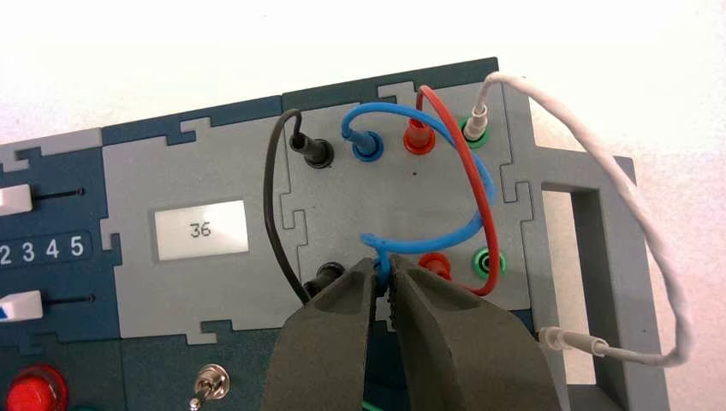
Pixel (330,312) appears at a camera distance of 9 cm.
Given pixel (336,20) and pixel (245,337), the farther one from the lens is pixel (336,20).
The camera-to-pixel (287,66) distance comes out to 21 cm.
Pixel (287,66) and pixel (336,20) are 4 cm apart.
